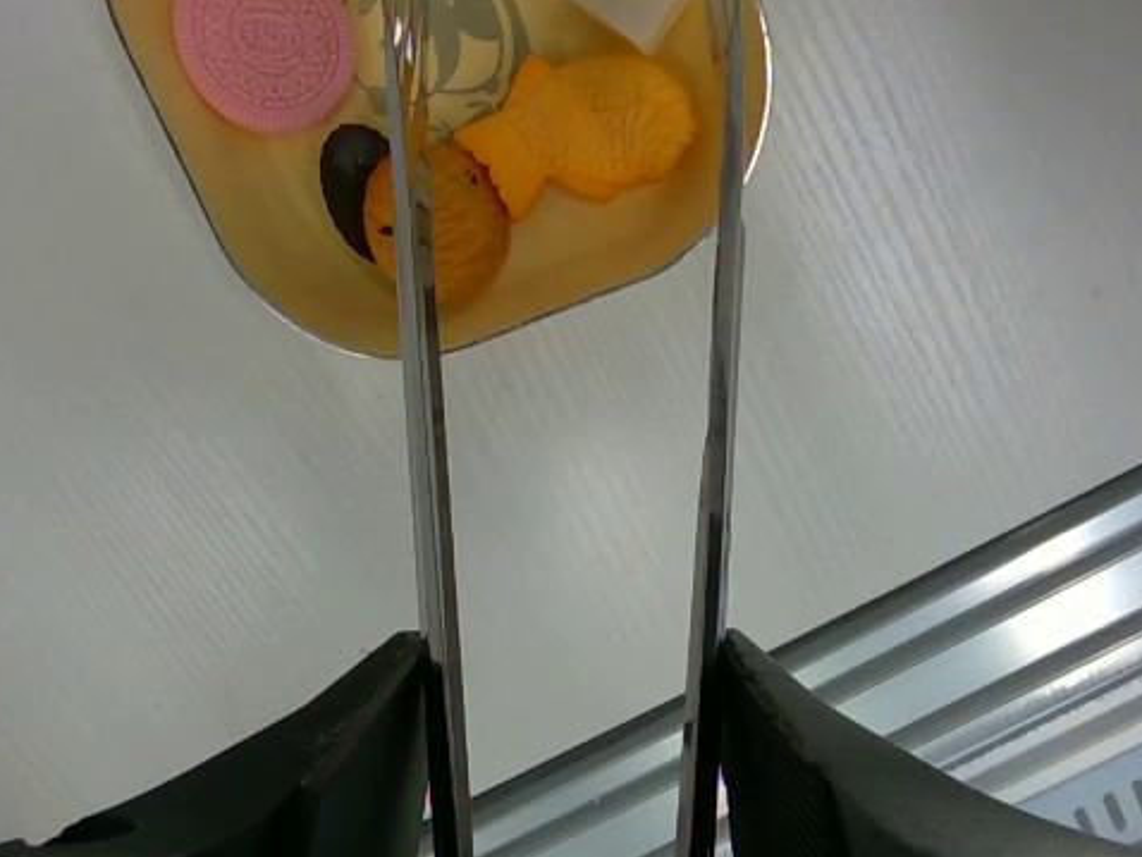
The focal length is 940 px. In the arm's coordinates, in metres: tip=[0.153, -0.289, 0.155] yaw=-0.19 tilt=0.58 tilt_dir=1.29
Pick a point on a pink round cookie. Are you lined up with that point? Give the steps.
Pink round cookie: pixel (259, 25)
Going straight down, the gripper lands at: (546, 462)
Error right in the picture ~ -0.070 m
Error up in the picture ~ 0.118 m
Picture right, in the arm's axes = (cos(yaw), sin(yaw)) = (cos(-0.19), sin(-0.19)) = (0.982, -0.189)
Picture up, in the arm's axes = (-sin(yaw), cos(yaw)) = (0.189, 0.982)
Move = error right * picture right + error up * picture up = -0.070 * (0.982, -0.189) + 0.118 * (0.189, 0.982) = (-0.046, 0.129) m
New position = tip + move = (0.153, -0.289) + (-0.046, 0.129) = (0.107, -0.160) m
Length of the move = sqrt((-0.046)**2 + 0.129**2) = 0.137 m
Lined up (within 0.02 m)? 0.137 >= 0.02, so no
